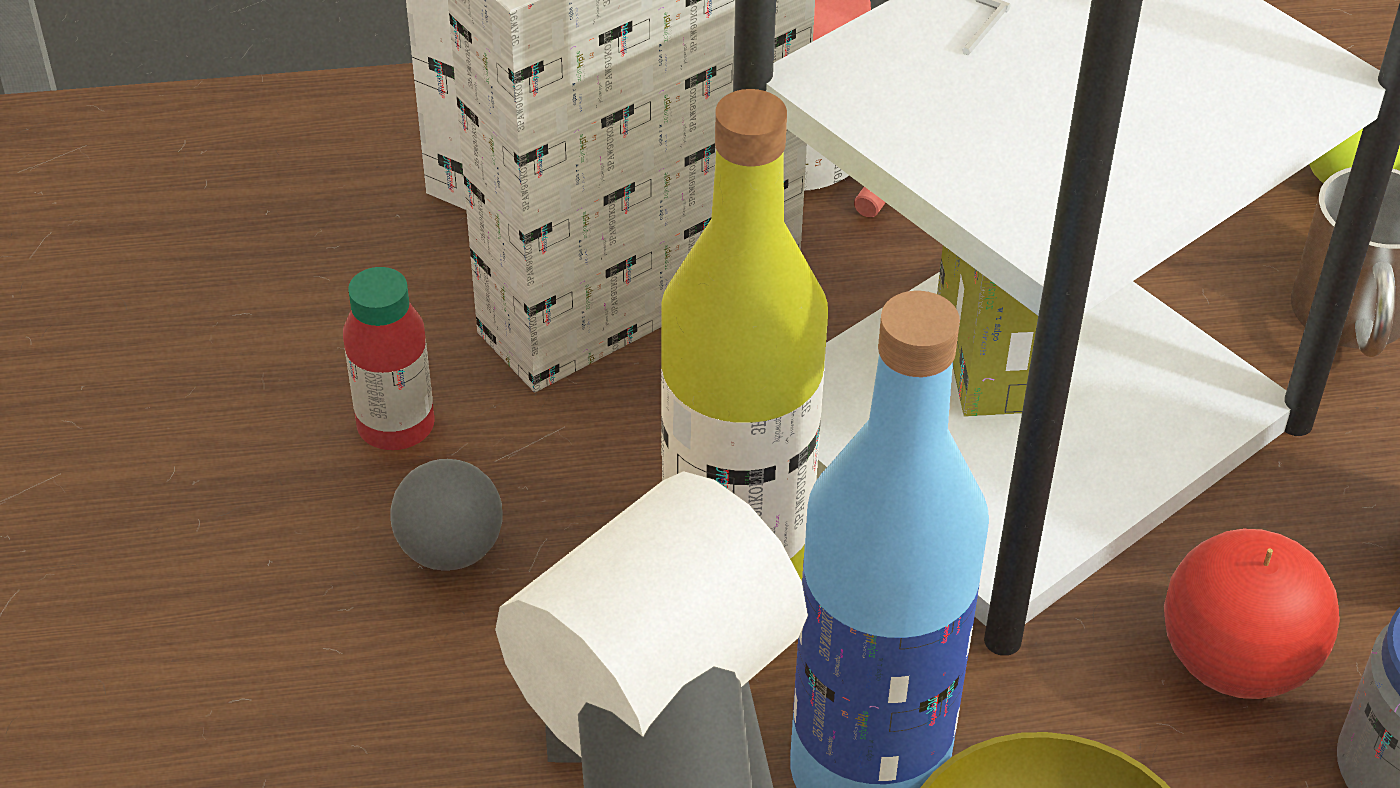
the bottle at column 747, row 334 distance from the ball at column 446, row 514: 21 cm
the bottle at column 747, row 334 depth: 99 cm
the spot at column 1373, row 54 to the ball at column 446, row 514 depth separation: 34 cm
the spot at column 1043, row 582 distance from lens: 113 cm
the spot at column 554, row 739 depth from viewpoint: 106 cm
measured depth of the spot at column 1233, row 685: 107 cm
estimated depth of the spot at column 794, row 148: 125 cm
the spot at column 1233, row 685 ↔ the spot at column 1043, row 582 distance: 11 cm
